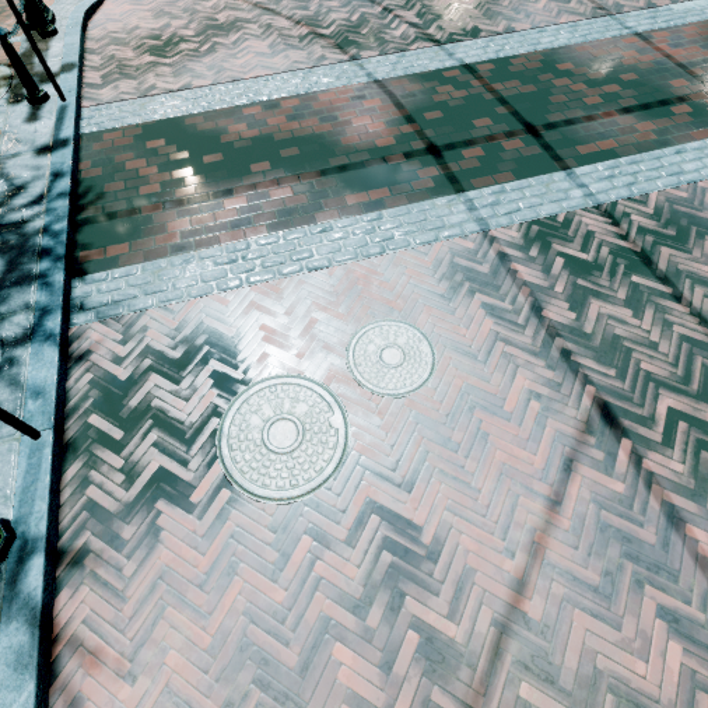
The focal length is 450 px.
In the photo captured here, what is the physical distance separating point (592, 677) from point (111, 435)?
3629 mm

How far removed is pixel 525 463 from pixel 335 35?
22.5 feet

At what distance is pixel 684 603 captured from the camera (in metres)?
3.05

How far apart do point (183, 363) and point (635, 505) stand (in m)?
3.64

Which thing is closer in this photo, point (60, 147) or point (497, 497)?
point (497, 497)

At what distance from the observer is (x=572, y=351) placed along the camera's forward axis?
3955mm

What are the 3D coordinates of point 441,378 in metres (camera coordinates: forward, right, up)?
(3.81, 0.72, -0.19)

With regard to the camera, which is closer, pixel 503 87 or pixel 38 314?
pixel 38 314

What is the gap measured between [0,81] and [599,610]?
8944 mm

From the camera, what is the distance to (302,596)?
300cm

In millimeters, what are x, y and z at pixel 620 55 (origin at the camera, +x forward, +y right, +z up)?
(6426, 3825, 4323)

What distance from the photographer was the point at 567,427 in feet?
11.8

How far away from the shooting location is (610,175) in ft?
16.7

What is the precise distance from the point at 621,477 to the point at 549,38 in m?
6.63

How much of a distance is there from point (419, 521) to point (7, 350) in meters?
3.67

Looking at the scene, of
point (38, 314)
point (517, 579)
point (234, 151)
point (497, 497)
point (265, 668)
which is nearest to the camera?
point (265, 668)

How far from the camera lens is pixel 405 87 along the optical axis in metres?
6.01

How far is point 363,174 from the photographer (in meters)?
5.09

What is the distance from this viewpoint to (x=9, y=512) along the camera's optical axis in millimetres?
3069

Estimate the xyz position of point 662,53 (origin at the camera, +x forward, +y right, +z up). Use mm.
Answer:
(6441, 4419, 4334)

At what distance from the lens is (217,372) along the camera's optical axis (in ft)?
12.5

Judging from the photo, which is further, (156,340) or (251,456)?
(156,340)

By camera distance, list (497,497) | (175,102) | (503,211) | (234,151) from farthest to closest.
(175,102), (234,151), (503,211), (497,497)
